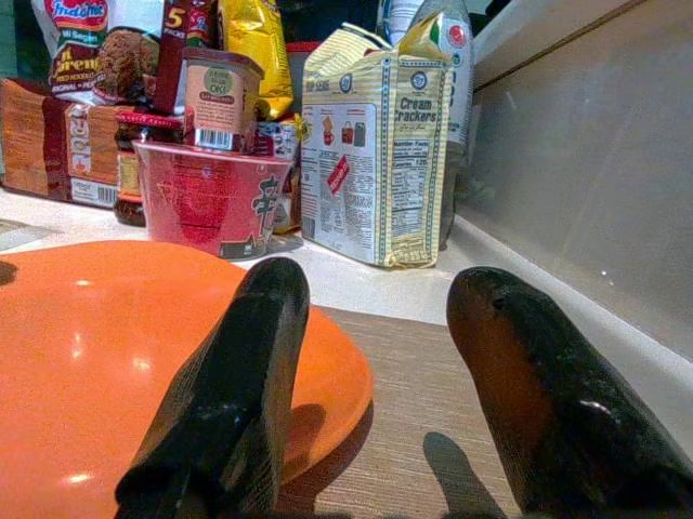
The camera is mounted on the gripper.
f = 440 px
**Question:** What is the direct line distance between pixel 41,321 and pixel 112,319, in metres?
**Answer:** Somewhere around 0.028 metres.

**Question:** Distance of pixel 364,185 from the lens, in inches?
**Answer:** Somewhere near 14.7 inches.

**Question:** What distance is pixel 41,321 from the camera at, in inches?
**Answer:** Around 7.7 inches.

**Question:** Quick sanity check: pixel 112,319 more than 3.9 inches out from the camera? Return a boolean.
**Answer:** true

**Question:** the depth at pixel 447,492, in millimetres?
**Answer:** Around 131 millimetres.

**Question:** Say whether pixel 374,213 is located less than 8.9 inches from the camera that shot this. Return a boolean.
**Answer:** false

